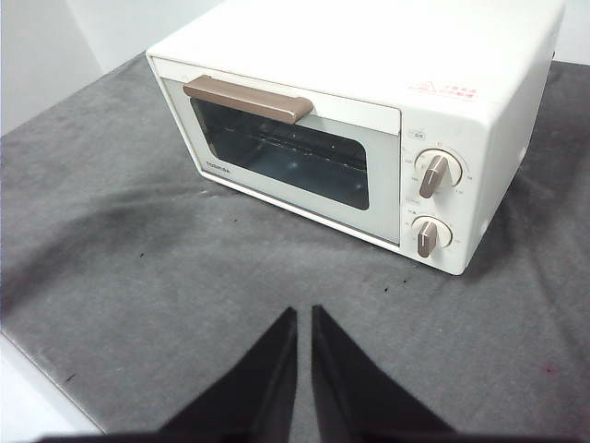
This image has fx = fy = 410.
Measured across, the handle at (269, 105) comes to 23 mm.
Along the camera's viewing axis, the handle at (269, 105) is 355 mm out.
